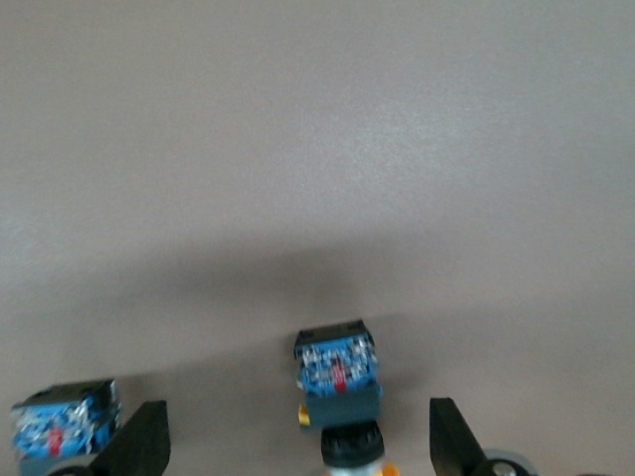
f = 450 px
depth reading for the yellow button @ (342, 411): 0.199 meters.
measured depth of the spot at (511, 225): 0.217 meters.
the spot at (533, 427) camera distance: 0.224 meters.
depth of the spot at (284, 205): 0.220 meters.
the spot at (171, 176) distance to camera: 0.221 meters.
farther item, the spot at (283, 139) vs the spot at (98, 471): The spot at (283, 139).
depth reading for the spot at (545, 171): 0.214 meters.
the spot at (511, 225) ↔ the spot at (533, 427) distance: 0.105 meters.
